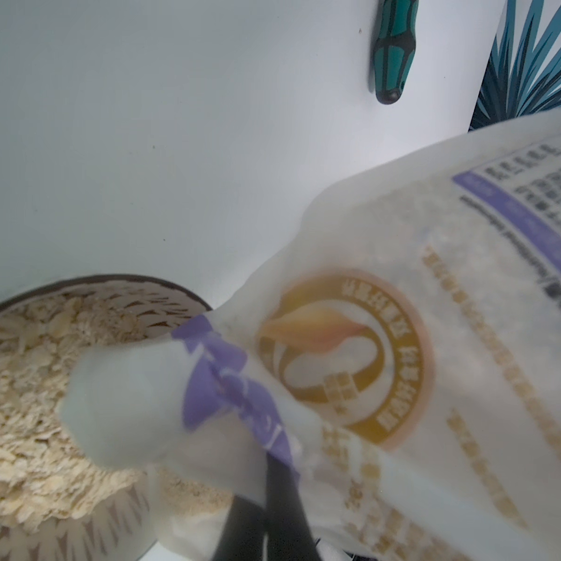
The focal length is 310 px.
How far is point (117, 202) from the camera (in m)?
0.136
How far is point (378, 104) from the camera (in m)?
0.281
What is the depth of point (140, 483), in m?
0.142
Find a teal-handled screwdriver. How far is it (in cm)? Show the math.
Position in the image: (396, 41)
Endpoints: (373, 50), (414, 52)
Size in the image = √((414 − 373)² + (52 − 50)²) = 41 px
Actual size ≈ 3.0 cm
Distance from the camera = focal length × actual size ÷ size in the image = 310 × 3.0 ÷ 41 = 22.7 cm
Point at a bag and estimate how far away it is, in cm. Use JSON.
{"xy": [508, 305], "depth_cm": 6.5}
